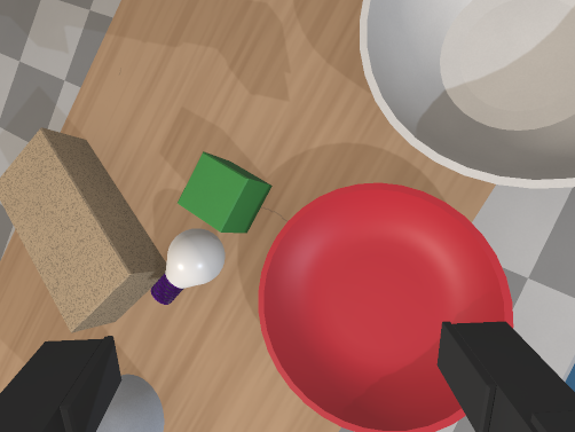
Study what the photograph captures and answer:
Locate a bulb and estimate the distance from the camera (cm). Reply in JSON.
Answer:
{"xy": [189, 264], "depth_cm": 20.1}

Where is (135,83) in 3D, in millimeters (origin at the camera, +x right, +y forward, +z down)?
(-97, 257, -85)

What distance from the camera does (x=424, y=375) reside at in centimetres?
17.9

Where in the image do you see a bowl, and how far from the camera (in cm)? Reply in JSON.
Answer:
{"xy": [376, 305], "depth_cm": 19.1}

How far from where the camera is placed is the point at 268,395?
0.213m

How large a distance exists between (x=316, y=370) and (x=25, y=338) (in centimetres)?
21.4

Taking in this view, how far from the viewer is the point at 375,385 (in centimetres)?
18.6

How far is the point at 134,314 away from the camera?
9.73 inches

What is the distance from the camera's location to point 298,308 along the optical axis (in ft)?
0.660

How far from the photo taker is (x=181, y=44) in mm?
245

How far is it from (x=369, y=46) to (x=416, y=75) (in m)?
0.033

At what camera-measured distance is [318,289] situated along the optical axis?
20.2 cm

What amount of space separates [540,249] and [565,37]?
0.297 ft

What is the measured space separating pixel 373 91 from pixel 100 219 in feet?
0.520

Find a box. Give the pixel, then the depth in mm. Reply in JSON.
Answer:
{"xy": [78, 230], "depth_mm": 222}

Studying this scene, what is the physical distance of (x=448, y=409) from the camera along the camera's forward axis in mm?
165

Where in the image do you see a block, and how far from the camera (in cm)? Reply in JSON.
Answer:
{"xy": [223, 194], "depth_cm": 19.5}

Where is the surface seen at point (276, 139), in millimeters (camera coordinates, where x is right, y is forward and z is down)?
(-6, 219, -42)
